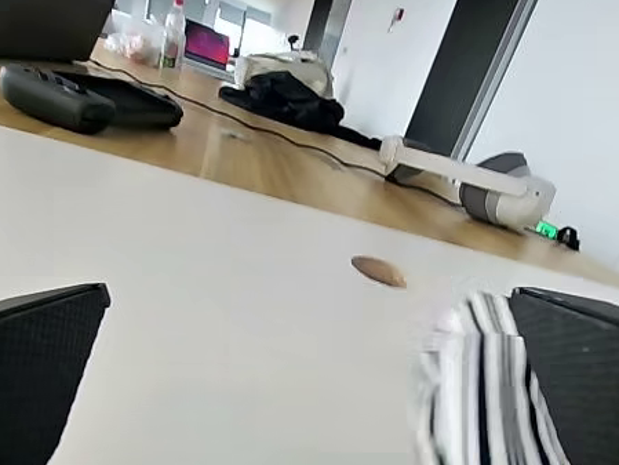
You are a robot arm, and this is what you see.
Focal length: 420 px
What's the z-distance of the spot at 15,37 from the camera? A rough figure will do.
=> 25 in
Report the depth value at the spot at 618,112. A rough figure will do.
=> 57 in
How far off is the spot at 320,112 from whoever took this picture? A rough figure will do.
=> 47 in
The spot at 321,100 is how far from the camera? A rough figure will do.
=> 48 in
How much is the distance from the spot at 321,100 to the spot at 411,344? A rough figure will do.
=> 43 in
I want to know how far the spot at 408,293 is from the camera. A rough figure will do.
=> 12 in
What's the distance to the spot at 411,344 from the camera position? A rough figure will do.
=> 9 in
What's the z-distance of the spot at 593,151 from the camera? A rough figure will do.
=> 59 in
